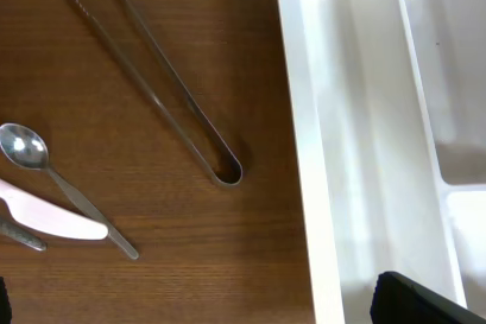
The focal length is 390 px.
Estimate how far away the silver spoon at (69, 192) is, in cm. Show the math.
True span ≈ 14.0 cm
Opposite edges: (1, 125), (136, 259)
Span in pixels = √((136 - 1)² + (259 - 125)²) = 190 px
Distance = focal length × true span / span in pixels = 390 × 14.0 / 190 = 28.7 cm
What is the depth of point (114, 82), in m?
0.315
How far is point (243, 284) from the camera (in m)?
0.282
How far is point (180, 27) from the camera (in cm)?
32.8
